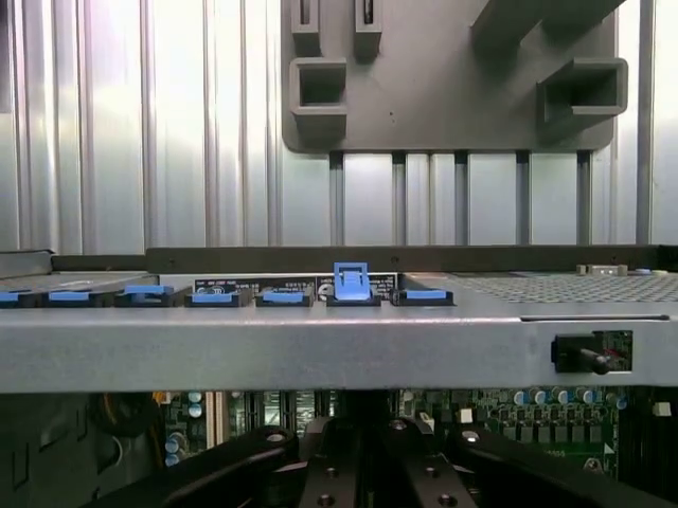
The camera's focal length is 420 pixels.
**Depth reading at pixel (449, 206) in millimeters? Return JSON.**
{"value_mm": 265}

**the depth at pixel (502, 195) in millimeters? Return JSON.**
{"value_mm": 266}

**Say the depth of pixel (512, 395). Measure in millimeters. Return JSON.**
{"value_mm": 248}

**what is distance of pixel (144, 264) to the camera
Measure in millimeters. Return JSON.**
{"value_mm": 256}

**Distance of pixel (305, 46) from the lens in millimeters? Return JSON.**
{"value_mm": 243}

